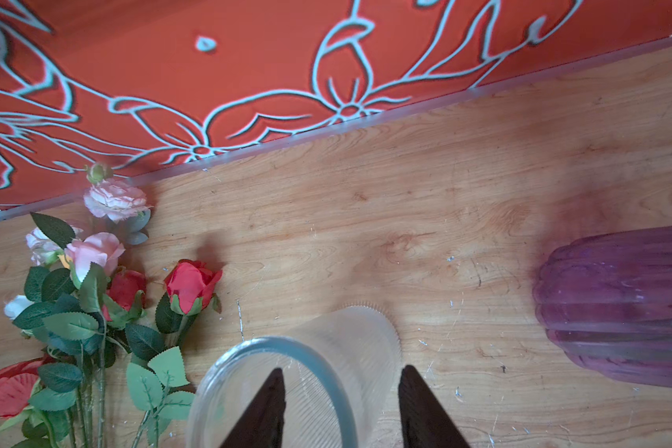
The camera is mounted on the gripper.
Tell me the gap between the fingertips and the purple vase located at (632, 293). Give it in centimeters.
17.6
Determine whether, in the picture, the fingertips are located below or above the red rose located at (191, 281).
below
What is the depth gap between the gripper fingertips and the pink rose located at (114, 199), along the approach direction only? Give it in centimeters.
25.9
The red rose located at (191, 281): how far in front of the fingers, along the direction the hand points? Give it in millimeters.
184
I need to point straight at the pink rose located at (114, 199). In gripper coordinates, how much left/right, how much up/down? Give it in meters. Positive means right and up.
(-0.288, -0.034)
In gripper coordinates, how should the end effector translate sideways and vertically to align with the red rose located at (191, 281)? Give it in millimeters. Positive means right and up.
(-170, -99)
